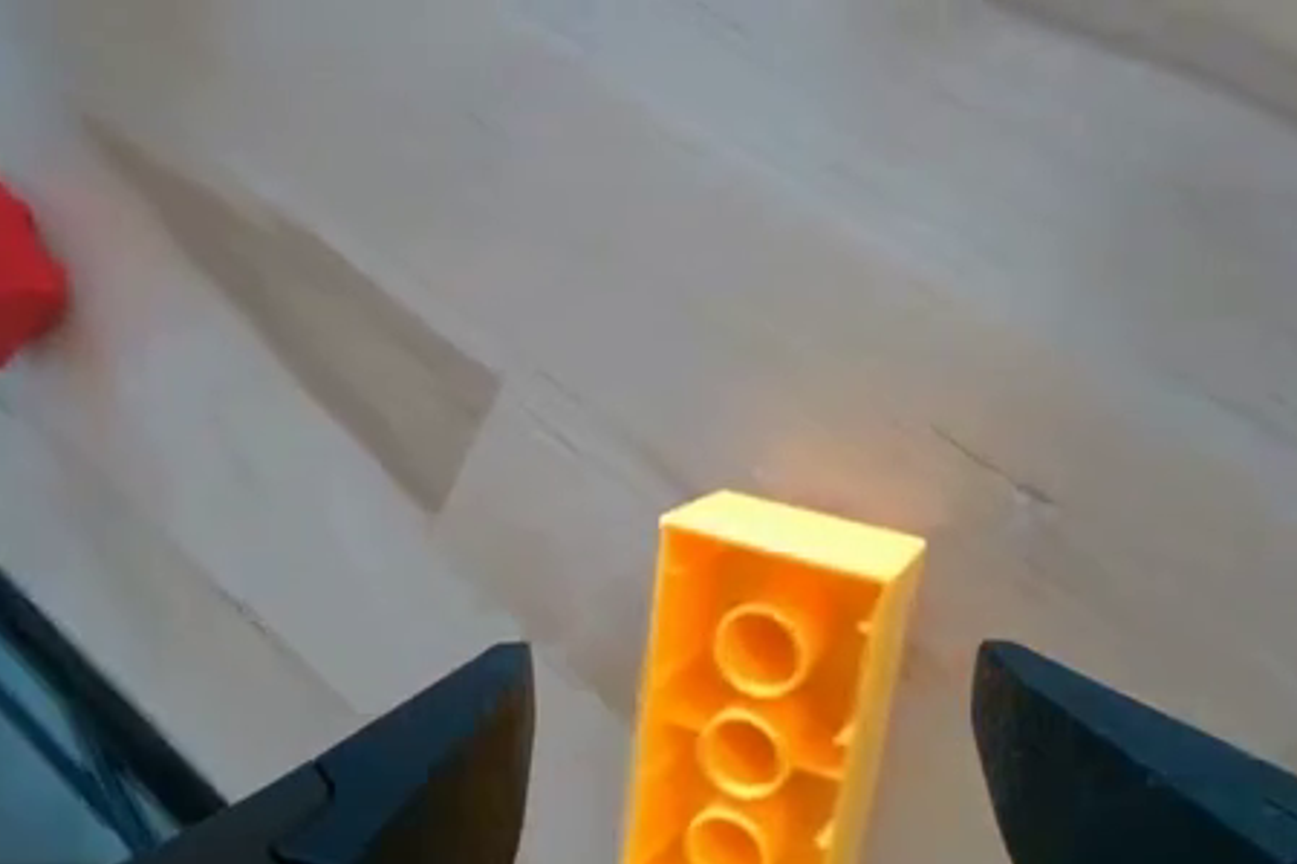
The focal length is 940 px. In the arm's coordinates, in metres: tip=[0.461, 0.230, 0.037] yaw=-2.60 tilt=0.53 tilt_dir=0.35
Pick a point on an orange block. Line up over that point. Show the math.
Orange block: at (784, 588)
Going straight down, the gripper lands at: (817, 636)
Error right in the image ≈ -0.004 m
Error up in the image ≈ 0.006 m
Image right, in the arm's axes = (cos(yaw), sin(yaw)) = (cos(-2.60), sin(-2.60)) = (-0.857, -0.516)
Image up, in the arm's axes = (-sin(yaw), cos(yaw)) = (0.516, -0.857)
Move = error right × image right + error up × image up = -0.004 × (-0.857, -0.516) + 0.006 × (0.516, -0.857) = (0.007, -0.003) m
Goal = tip + move = (0.461, 0.230) + (0.007, -0.003) = (0.468, 0.227) m
Distance to move = √(0.007² + (-0.003)²) = 0.008 m
Already lined up (within 0.02 m)? 0.008 < 0.02, so yes
